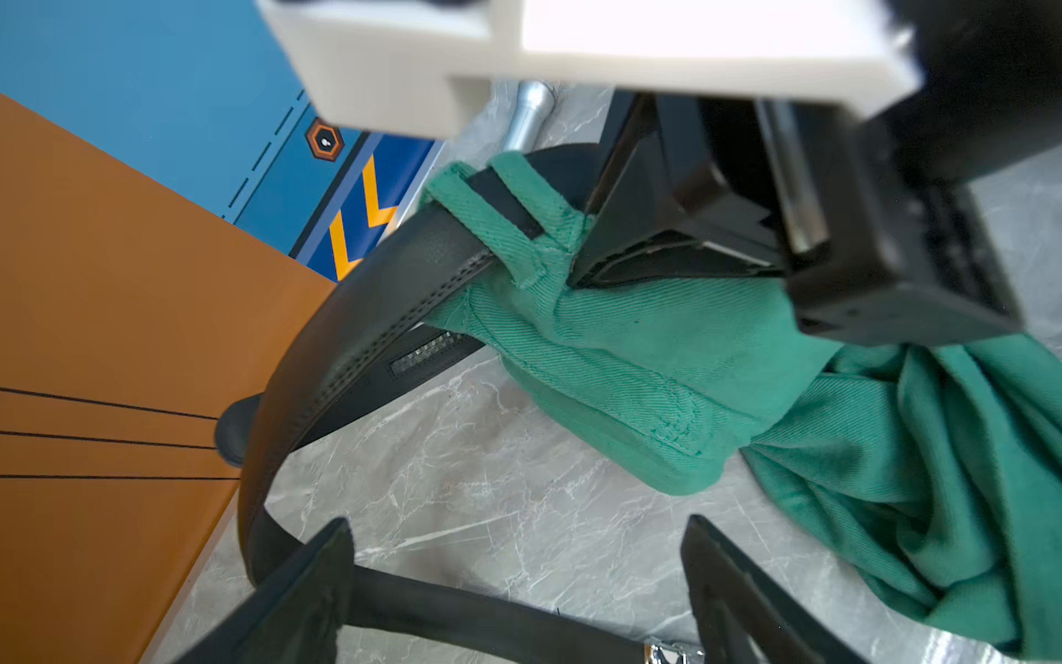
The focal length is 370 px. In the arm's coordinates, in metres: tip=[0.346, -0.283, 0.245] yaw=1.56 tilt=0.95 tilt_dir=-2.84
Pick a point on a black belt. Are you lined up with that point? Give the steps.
Black belt: at (357, 322)
Spot straight below the gripper: (637, 512)
Error right in the image ≈ -0.058 m
Error up in the image ≈ 0.061 m
Image right, in the arm's axes = (cos(yaw), sin(yaw)) = (cos(1.56), sin(1.56)) = (0.011, 1.000)
Image up, in the arm's axes = (-sin(yaw), cos(yaw)) = (-1.000, 0.011)
Move = error right × image right + error up × image up = -0.058 × (0.011, 1.000) + 0.061 × (-1.000, 0.011) = (-0.062, -0.057) m
Goal = tip + move = (0.346, -0.283) + (-0.062, -0.057) = (0.284, -0.340) m
Length of the move = √((-0.062)² + (-0.057)²) = 0.084 m
Lined up (within 0.02 m)? 0.084 ≥ 0.02, so no
